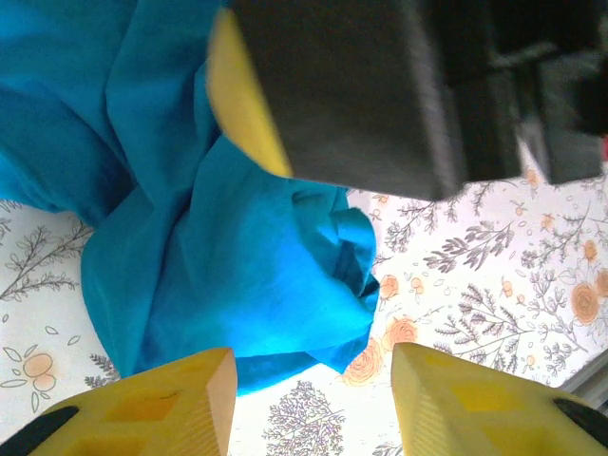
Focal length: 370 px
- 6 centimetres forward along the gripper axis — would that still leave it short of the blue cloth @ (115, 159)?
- yes
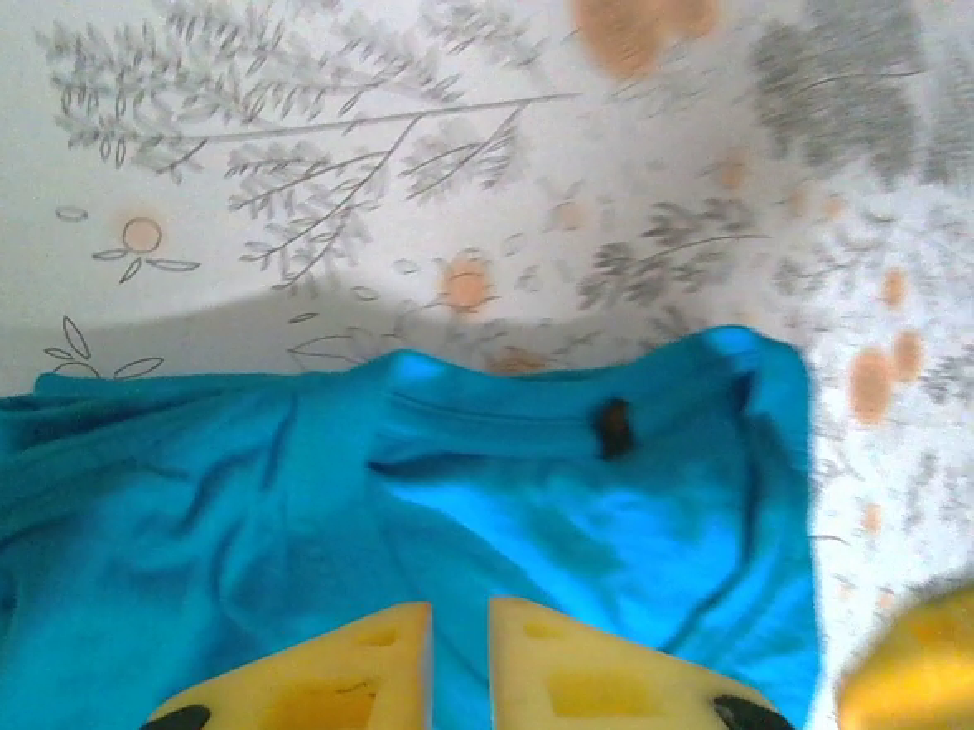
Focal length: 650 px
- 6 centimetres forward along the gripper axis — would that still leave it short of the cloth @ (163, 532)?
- no
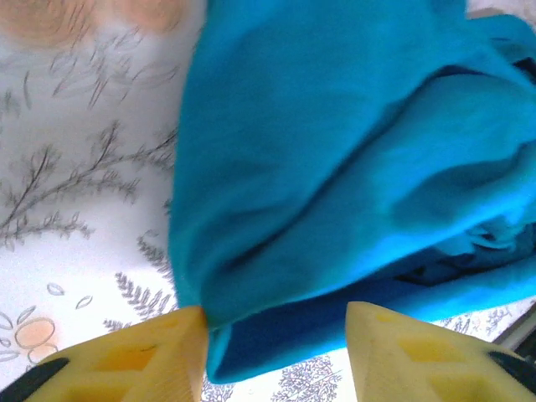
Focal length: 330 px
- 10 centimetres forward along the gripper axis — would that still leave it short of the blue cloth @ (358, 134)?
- no
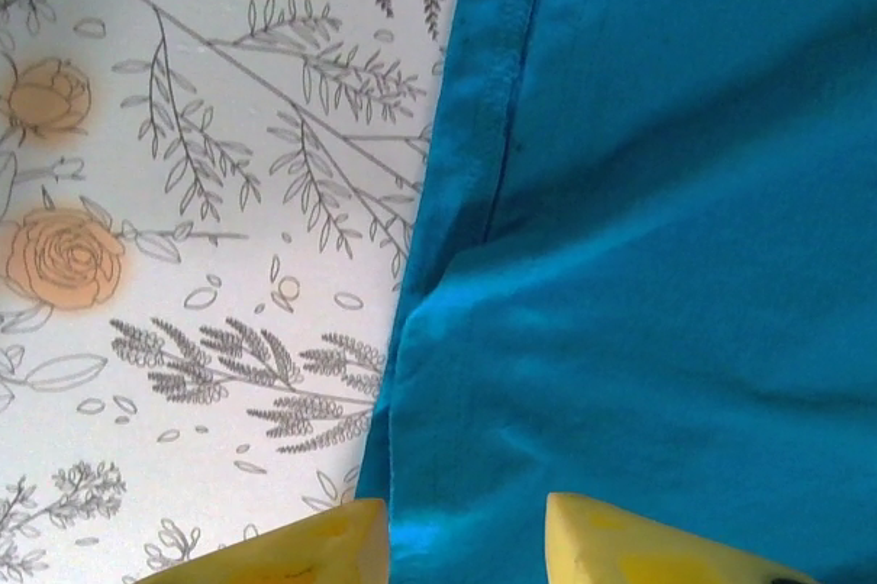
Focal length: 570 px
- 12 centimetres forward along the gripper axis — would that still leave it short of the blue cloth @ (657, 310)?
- no
